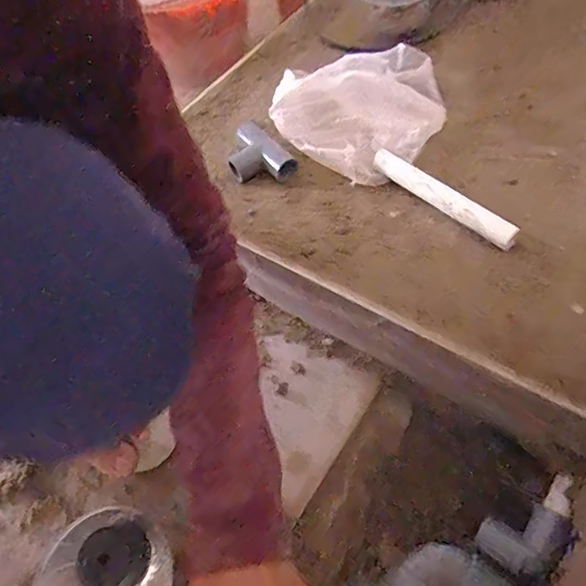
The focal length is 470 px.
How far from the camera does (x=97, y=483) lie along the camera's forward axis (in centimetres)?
44.4

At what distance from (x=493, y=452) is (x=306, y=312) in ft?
0.710

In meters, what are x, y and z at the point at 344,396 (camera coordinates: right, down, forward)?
(0.051, 0.103, 0.472)

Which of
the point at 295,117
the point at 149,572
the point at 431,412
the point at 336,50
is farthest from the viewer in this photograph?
the point at 336,50

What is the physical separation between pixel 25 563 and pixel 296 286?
13.75 inches

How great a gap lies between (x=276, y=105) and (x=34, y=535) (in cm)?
48.4

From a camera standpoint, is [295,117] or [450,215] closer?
[450,215]

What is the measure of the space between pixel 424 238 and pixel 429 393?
0.148 meters

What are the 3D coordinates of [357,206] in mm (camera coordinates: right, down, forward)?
(66, -88, 477)

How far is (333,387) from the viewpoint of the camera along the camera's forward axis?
1.563ft

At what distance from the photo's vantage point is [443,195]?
1.449 ft

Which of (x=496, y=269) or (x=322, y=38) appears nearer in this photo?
(x=496, y=269)

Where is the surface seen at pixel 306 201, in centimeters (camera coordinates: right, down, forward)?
(1.4, -9.5, 48.7)

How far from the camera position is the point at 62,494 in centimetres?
44.5

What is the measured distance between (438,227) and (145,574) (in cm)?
37.0

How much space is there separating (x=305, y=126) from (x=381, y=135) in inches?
3.15

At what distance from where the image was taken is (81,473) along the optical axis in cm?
44.8

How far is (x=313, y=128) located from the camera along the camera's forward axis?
498 mm

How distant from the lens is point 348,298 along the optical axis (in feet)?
1.371

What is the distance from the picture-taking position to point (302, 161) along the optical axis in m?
0.500

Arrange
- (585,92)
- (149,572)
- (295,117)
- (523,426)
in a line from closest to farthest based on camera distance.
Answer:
(149,572) → (523,426) → (295,117) → (585,92)

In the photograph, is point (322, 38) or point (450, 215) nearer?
point (450, 215)

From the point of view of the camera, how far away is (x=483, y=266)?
0.423m
